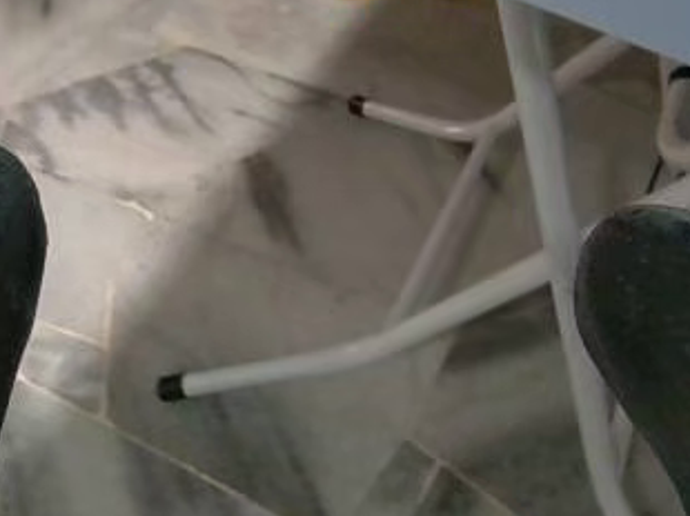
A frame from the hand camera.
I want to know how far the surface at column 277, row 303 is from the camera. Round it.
102 cm
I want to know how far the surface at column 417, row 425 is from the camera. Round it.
97 cm
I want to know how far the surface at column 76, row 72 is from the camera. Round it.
120 cm
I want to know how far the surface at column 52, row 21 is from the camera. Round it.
126 cm
